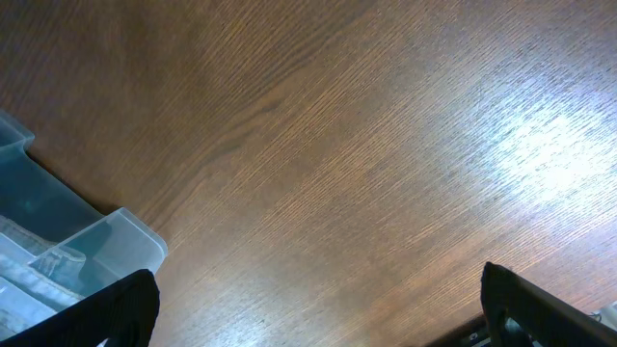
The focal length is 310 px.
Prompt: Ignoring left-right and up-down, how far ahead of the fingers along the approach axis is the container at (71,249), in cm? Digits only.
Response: 14.5

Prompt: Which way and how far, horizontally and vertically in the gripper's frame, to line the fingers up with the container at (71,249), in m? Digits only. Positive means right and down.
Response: [-0.206, 0.103]

